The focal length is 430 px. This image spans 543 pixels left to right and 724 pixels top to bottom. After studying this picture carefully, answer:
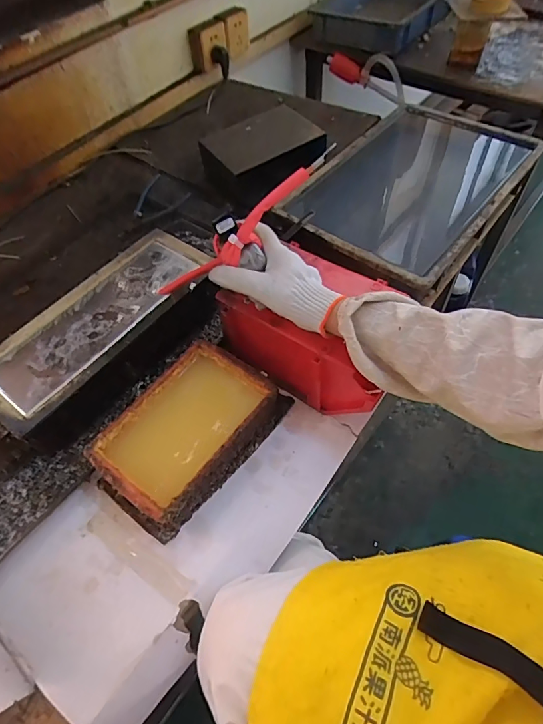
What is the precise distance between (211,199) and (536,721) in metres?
0.915

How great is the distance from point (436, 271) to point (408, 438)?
84.4 centimetres

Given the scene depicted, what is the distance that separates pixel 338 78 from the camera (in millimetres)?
1339

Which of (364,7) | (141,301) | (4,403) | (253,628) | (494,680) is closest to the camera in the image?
(494,680)

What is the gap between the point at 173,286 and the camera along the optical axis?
0.583 meters

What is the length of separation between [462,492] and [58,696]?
1.152 m

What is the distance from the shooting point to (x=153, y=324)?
56.4cm

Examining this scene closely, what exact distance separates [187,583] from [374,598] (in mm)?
200

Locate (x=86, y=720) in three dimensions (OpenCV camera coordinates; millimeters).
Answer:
(-172, 333, 400)

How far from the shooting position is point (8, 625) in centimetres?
44.4

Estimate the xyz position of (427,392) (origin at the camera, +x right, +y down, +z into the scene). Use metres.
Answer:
(0.152, 0.029, 0.419)

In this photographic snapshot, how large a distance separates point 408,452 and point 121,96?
1236mm

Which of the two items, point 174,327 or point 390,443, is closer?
point 174,327

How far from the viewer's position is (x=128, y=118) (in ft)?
3.458

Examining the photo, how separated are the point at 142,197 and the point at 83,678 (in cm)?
74.6

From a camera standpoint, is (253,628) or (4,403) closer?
(253,628)

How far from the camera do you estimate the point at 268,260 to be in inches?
18.69

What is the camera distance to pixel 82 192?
903mm

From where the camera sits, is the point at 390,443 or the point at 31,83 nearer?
the point at 31,83

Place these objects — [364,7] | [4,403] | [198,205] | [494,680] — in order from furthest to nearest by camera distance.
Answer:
[364,7]
[198,205]
[4,403]
[494,680]

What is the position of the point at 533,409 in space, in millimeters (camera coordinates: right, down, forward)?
(205, 37, 337)

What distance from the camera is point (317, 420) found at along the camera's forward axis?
559 mm

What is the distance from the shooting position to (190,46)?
43.33 inches
